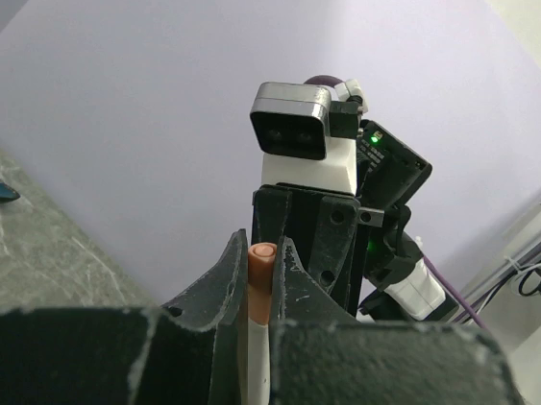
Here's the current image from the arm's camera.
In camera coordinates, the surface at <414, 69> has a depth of 69.2 cm.
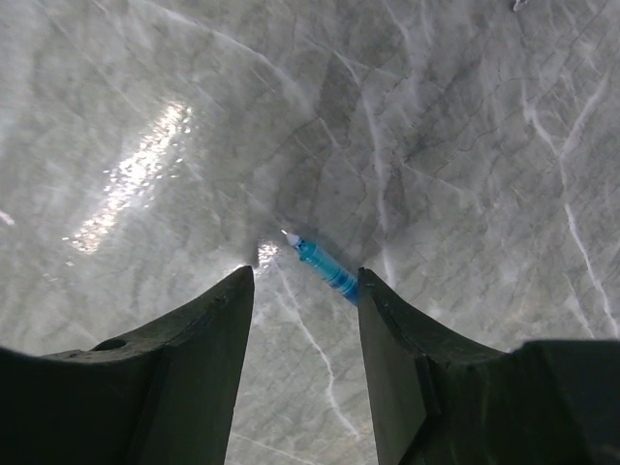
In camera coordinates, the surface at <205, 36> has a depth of 11.9 cm.
